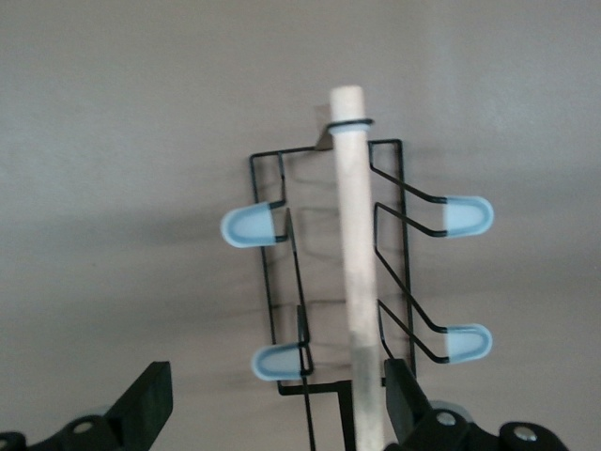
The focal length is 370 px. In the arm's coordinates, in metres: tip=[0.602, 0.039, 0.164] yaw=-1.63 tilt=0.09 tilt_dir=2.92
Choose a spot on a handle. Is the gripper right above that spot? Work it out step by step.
Handle: pixel (356, 263)
Going straight down, the gripper lands at: (284, 341)
Gap right in the picture ≈ 0.033 m
Gap up in the picture ≈ 0.049 m
Picture right, in the arm's axes = (cos(yaw), sin(yaw)) = (cos(-1.63), sin(-1.63)) = (-0.059, -0.998)
Picture up, in the arm's axes = (-sin(yaw), cos(yaw)) = (0.998, -0.059)
Move = gap right × picture right + gap up × picture up = 0.033 × (-0.059, -0.998) + 0.049 × (0.998, -0.059) = (0.047, -0.036) m
Target = tip + move = (0.602, 0.039) + (0.047, -0.036) = (0.649, 0.003) m
Length of the move = √(0.047² + (-0.036)²) = 0.059 m
Lined up (within 0.02 m)? 0.059 ≥ 0.02, so no
